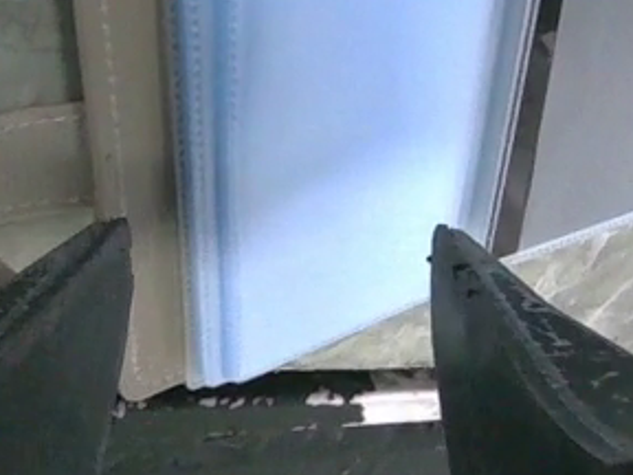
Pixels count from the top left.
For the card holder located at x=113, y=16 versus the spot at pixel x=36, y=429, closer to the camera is the spot at pixel x=36, y=429.
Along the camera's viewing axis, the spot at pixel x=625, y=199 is 223 mm out.
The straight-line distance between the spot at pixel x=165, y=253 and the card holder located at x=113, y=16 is 45 mm.
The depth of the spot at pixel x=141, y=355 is 179 mm.
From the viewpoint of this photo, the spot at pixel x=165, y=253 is 166 mm away.
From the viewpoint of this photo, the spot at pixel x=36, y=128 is 151 mm away.
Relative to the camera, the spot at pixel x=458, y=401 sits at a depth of 119 mm.
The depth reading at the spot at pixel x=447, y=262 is 131 mm.
